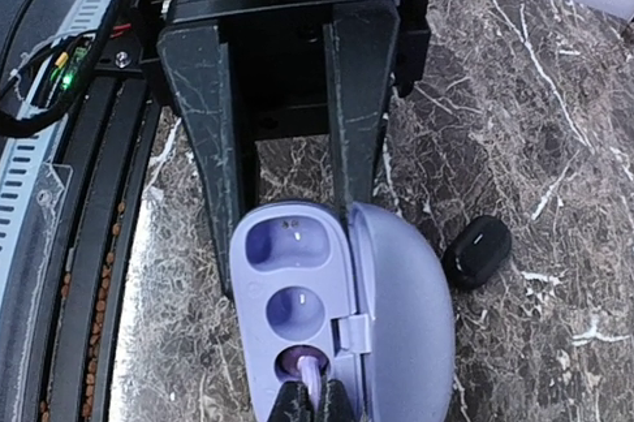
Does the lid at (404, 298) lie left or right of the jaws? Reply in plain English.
To line up with the lid at (404, 298), the gripper must shift right.
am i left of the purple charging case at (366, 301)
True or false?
True
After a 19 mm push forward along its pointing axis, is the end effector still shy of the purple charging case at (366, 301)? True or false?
False
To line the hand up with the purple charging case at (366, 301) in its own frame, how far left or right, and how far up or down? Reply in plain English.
Aligning the claw with the purple charging case at (366, 301) in the tool frame takes 12 mm to the right and 24 mm up.
